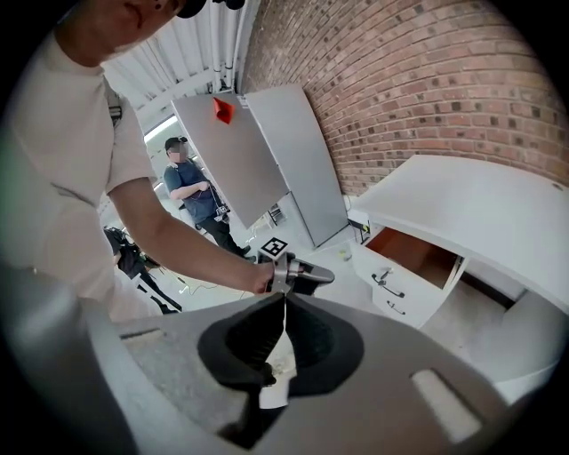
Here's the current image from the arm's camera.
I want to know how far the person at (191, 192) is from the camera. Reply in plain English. The camera depth at the person at (191, 192) is 112.2 centimeters.
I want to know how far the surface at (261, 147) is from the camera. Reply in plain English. The camera depth at the surface at (261, 147) is 88.0 centimeters.
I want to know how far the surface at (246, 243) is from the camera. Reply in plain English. The camera depth at the surface at (246, 243) is 228.6 centimeters.
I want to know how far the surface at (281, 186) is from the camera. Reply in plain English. The camera depth at the surface at (281, 186) is 103.2 centimeters.
